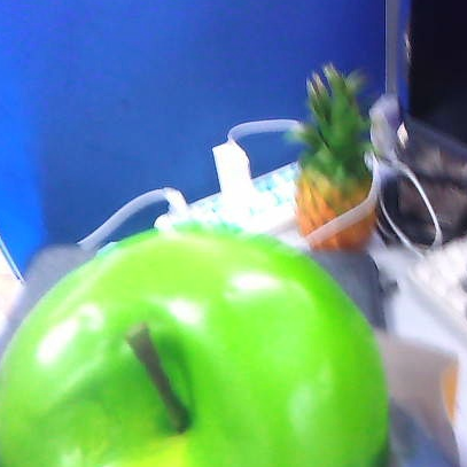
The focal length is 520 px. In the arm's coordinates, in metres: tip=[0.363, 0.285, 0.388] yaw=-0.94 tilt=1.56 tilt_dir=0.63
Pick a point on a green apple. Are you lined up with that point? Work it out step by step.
Green apple: pixel (192, 374)
Spot straight below the gripper: (189, 407)
Offset right in the picture ≈ 0.004 m
Offset up in the picture ≈ -0.007 m (measured in the arm's xy plane; from this camera angle, the point appears above the landing spot)
Picture right, in the arm's axes = (cos(yaw), sin(yaw)) = (cos(-0.94), sin(-0.94)) = (0.590, -0.808)
Picture up, in the arm's axes = (-sin(yaw), cos(yaw)) = (0.808, 0.590)
Move = offset right × picture right + offset up × picture up = 0.004 × (0.590, -0.808) + (-0.007) × (0.808, 0.590) = (-0.003, -0.007) m
Target = tip + move = (0.363, 0.285) + (-0.003, -0.007) = (0.360, 0.278) m
Distance to move = √((-0.003)² + (-0.007)²) = 0.008 m
Lined up (within 0.02 m)? 0.008 < 0.02, so yes
